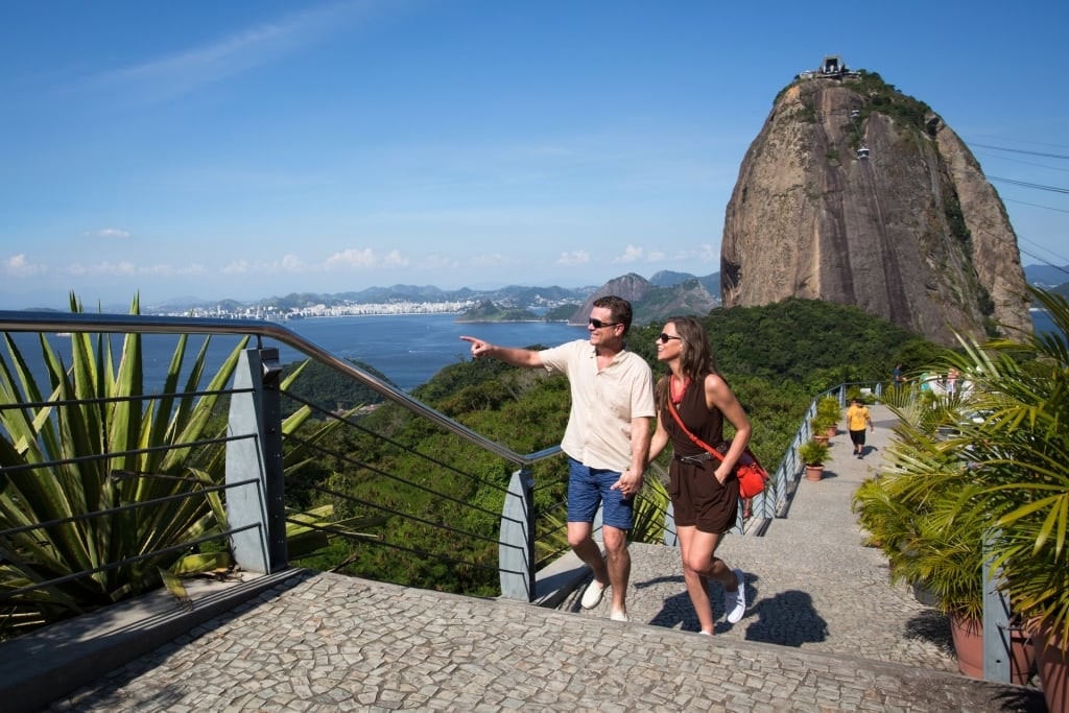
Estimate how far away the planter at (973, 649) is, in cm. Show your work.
Endpoints: (953, 644), (1034, 658)
Physical span ~ 34.2 cm
Apparent span = sqrt((1034 - 953)**2 + (658 - 644)**2) = 82 px
Focal length ~ 820 px
Depth = focal length * physical span / apparent span = 820 * 34.2 / 82 = 342.0 cm
